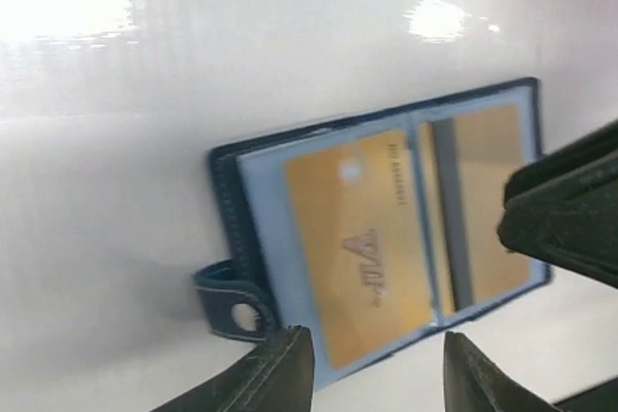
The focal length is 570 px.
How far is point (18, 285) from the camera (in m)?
0.170
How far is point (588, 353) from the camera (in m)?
0.333
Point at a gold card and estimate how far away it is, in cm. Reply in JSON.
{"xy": [352, 190], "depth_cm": 21.5}
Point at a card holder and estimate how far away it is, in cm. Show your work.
Location: (362, 219)
Edges: (352, 118), (402, 346)
Apparent span = √((402 - 352)² + (346 - 118)²) = 233 px
True span ≈ 9.8 cm
Distance = focal length × true span / apparent span = 570 × 9.8 / 233 = 24.0 cm
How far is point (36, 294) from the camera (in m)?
0.173
